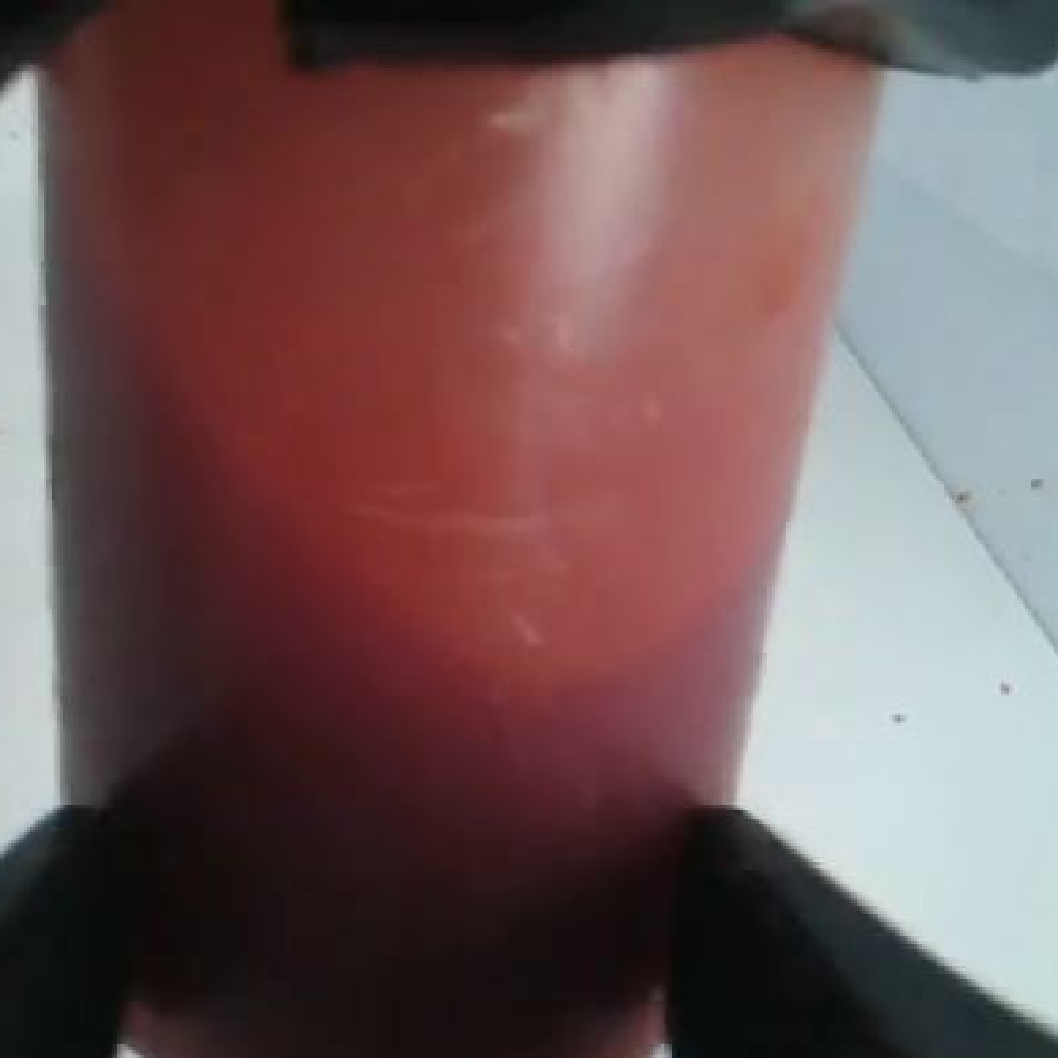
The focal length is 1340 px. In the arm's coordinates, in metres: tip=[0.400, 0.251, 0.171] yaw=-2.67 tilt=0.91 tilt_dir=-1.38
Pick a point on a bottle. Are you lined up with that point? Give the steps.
Bottle: at (406, 490)
Spot straight below the gripper: (393, 974)
Offset right in the picture: about -0.016 m
Offset up in the picture: about 0.022 m
Picture right, in the arm's axes = (cos(yaw), sin(yaw)) = (cos(-2.67), sin(-2.67)) = (-0.891, -0.454)
Picture up, in the arm's axes = (-sin(yaw), cos(yaw)) = (0.454, -0.891)
Move = offset right * picture right + offset up * picture up = -0.016 * (-0.891, -0.454) + 0.022 * (0.454, -0.891) = (0.024, -0.012) m
Goal = tip + move = (0.400, 0.251) + (0.024, -0.012) = (0.424, 0.239) m
Length of the move = sqrt(0.024^2 + (-0.012)^2) = 0.027 m
Lined up (within 0.02 m)? 0.027 >= 0.02, so no
